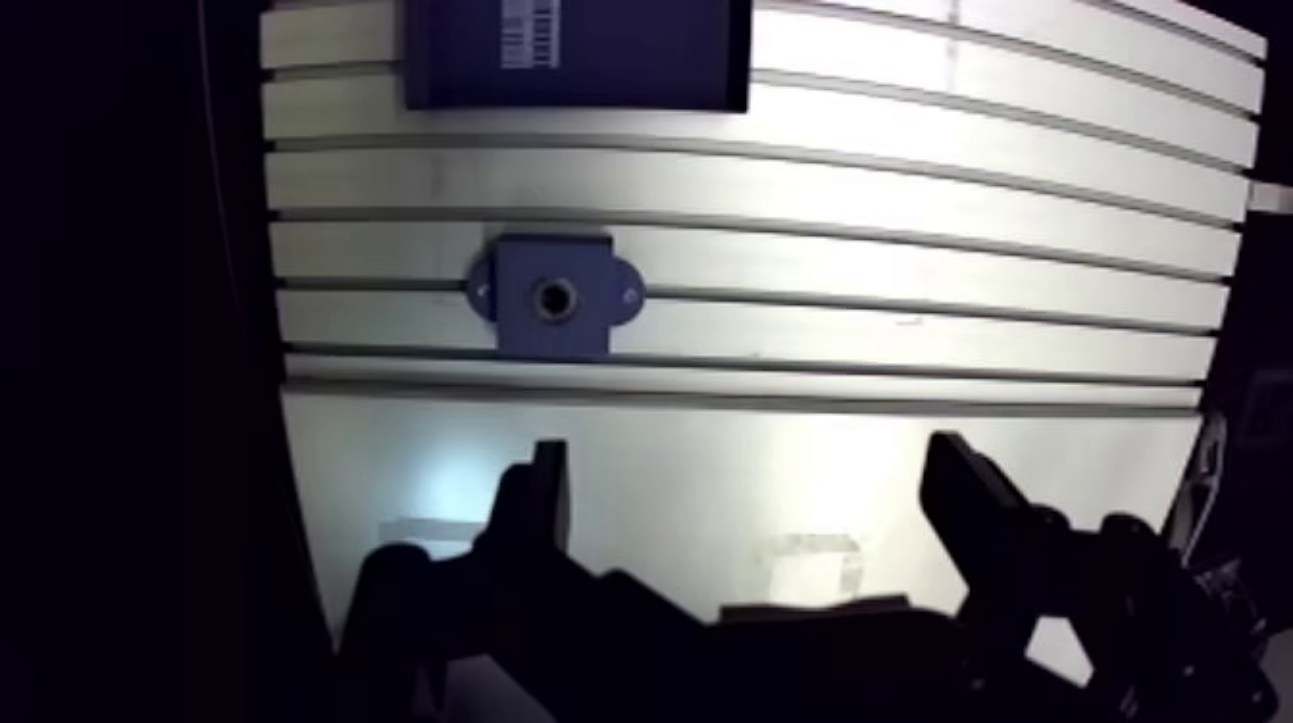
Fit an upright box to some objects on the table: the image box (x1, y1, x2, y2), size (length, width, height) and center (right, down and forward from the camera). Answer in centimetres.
blue mounting block: [466, 235, 645, 360]; [11.5, 8.1, 2.1]; [-5.9, -4.4, 48.2] cm

